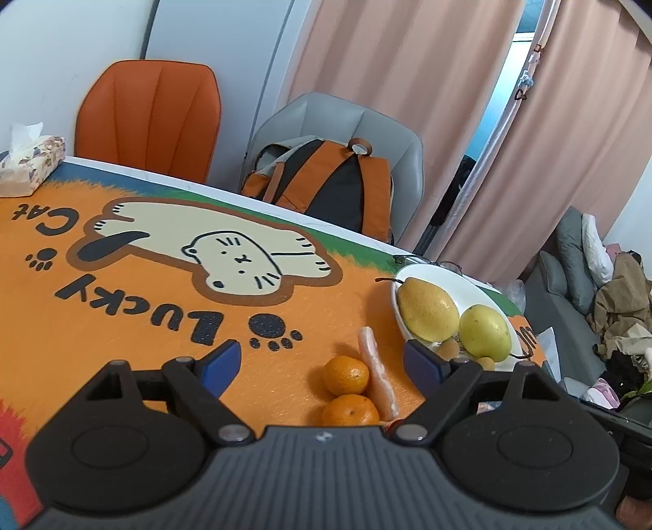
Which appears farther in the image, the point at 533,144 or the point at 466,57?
the point at 533,144

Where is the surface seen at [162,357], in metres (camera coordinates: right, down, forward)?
(-0.137, 0.073, 0.225)

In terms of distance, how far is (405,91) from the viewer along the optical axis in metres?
1.230

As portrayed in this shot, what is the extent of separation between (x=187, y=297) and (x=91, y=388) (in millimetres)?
227

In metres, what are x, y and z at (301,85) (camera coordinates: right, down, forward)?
(-0.103, -0.887, 1.248)

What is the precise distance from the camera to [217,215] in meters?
0.408

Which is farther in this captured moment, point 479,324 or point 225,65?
point 225,65

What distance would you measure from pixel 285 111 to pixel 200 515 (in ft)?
2.812

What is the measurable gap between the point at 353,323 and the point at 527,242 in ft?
6.263

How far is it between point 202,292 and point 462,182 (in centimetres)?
169.5

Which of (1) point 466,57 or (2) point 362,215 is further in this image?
(1) point 466,57

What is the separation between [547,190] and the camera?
1436 millimetres

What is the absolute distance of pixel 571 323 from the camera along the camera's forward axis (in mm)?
1337

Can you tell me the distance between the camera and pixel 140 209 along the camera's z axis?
36.1 cm

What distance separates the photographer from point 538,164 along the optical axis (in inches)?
52.53

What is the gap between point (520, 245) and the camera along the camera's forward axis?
1699mm

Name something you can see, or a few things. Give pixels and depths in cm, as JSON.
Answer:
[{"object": "bench", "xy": [122, 326], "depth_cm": 22.9}, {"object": "oranges", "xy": [346, 374], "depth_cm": 24.0}]

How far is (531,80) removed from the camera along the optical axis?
1.026 m
